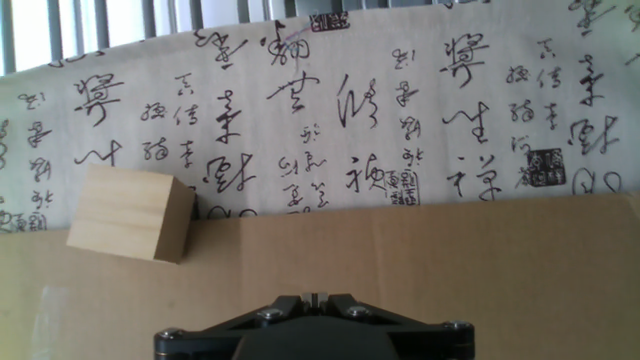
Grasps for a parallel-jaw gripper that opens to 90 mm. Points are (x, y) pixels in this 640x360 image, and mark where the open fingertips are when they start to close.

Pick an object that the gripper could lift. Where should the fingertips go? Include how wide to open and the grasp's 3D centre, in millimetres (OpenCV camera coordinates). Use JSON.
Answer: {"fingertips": [[124, 270], [144, 154]], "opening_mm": 87, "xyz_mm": [-140, 26, 337]}

